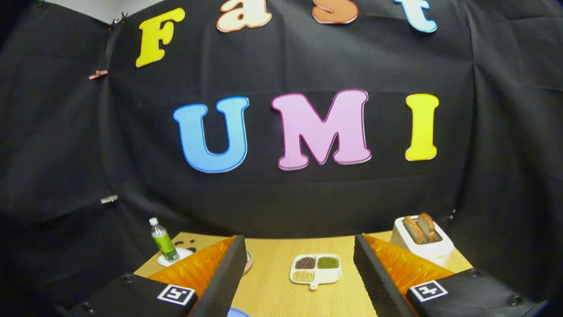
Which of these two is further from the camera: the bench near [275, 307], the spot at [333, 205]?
The spot at [333, 205].
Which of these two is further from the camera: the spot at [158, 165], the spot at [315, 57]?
The spot at [158, 165].
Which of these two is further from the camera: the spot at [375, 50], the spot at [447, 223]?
The spot at [447, 223].
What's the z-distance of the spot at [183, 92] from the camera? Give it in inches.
32.3 inches.
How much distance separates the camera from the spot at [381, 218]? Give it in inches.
33.8 inches.
